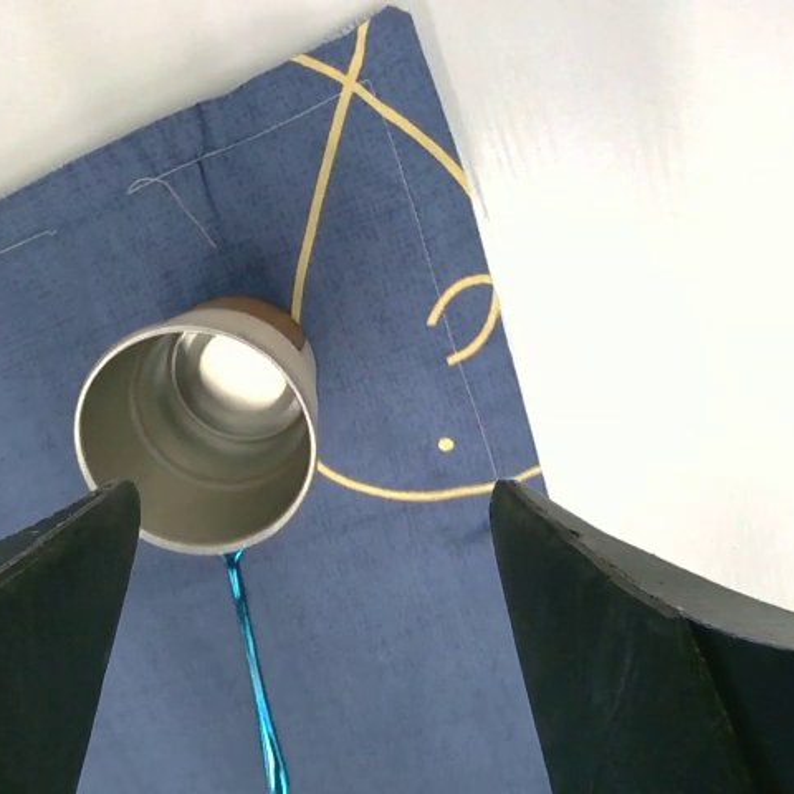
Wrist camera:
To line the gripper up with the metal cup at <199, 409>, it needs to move 2.1 inches to the left.
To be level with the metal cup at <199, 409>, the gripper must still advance 4.0 inches.
